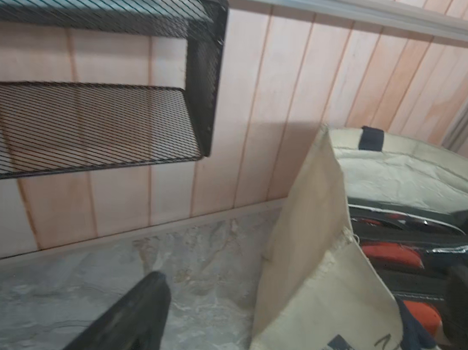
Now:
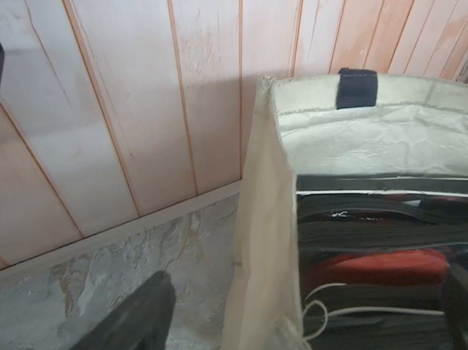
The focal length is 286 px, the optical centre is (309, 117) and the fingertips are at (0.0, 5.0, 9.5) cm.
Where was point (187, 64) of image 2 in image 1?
[257, 109]
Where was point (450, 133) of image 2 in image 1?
[427, 178]
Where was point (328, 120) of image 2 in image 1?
[351, 156]
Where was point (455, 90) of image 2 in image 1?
[431, 149]
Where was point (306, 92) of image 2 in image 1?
[344, 136]
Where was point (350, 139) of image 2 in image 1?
[362, 172]
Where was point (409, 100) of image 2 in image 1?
[402, 151]
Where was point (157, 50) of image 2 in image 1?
[243, 98]
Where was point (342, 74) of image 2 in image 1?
[364, 129]
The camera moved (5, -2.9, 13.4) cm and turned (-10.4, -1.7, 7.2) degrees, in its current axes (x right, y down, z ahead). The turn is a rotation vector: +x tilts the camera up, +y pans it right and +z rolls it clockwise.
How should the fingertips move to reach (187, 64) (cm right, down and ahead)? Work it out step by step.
In image 1: (257, 109)
Lens distortion: small
Without the rotation = (257, 109) rotated by (10.4, 1.7, -7.2) degrees = (261, 63)
Shift in x = 261 − 187 = 74 px
Pixels from centre = 261 − 309 = -48 px
Depth = (focal length × move right − pixels from centre × move ahead) ÷ shift = (286 × 5 − (-48) × 13.4) ÷ 74 = (1430 − (-643.2)) ÷ 74 = 2073.2 ÷ 74 = 28.0 cm
Right of the camera ≈ -11.9 cm
Down from the camera ≈ -4.9 cm
Offset = (right, down, depth) − fingertips = (-11.9, -4.9, 28.0) − (0.0, 5.0, 9.5) = (-11.9, -9.9, 18.5) cm
Between the fingers? no
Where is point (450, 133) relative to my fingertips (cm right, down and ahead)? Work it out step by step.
In image 1: (427, 178)
Lens distortion: small, but non-square pixels can throw off triangulation
Depth ≈ 25.9 cm
Right of the camera ≈ 12.8 cm
Down from the camera ≈ 1.3 cm
Offset = (right, down, depth) − fingertips = (12.8, 1.3, 25.9) − (0.0, 5.0, 9.5) = (12.8, -3.7, 16.4) cm
Between the fingers? no
